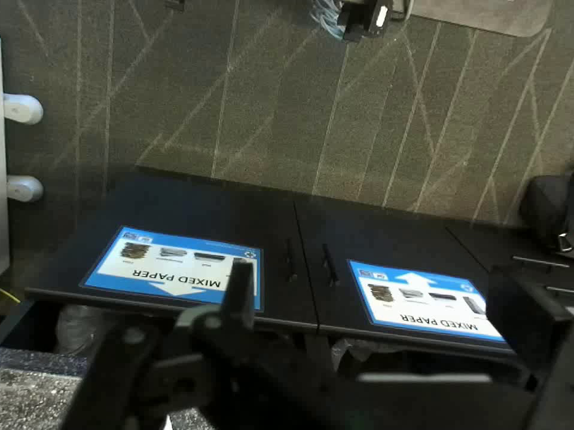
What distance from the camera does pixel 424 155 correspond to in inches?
49.64

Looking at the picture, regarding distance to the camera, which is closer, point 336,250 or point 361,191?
point 336,250

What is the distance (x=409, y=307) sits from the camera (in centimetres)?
81.0

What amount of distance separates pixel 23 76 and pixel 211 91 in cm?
48.9

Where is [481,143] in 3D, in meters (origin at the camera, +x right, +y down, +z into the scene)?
(0.555, -0.204, 1.250)

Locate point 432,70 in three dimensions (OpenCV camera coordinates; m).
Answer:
(0.385, -0.382, 1.161)

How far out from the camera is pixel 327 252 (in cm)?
93.9

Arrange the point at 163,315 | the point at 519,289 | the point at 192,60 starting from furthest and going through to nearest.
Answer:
1. the point at 192,60
2. the point at 163,315
3. the point at 519,289

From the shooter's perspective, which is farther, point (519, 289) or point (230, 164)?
point (230, 164)

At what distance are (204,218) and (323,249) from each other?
0.279 m

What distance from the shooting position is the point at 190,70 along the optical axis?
1156 mm

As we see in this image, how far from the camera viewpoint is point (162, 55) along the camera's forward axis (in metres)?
1.141

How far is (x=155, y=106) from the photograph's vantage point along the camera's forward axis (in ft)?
3.921

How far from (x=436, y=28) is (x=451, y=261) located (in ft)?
1.943

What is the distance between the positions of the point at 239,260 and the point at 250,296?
71.9 centimetres

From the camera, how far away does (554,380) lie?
8.7cm

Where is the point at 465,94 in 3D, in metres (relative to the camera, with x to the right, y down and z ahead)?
(0.484, -0.327, 1.190)

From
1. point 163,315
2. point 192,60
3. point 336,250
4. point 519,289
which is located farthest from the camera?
point 192,60

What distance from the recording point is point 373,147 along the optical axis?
1249 mm

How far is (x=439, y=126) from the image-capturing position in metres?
1.226

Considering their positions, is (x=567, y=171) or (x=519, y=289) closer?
(x=519, y=289)

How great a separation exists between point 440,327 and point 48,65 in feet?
3.716

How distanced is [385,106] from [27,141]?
995 mm
